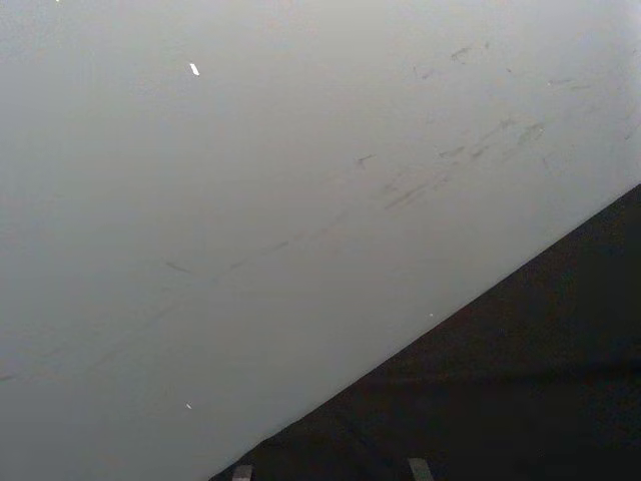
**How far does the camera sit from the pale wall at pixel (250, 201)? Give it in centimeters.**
Roughly 36.4cm.

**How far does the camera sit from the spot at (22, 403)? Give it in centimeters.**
Roughly 31.7cm.

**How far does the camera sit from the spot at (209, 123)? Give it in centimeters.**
Roughly 34.6cm.

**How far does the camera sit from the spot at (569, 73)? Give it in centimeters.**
Roughly 47.3cm.

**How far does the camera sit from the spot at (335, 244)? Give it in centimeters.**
Roughly 39.3cm.

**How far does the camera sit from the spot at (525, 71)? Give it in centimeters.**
Roughly 45.1cm.

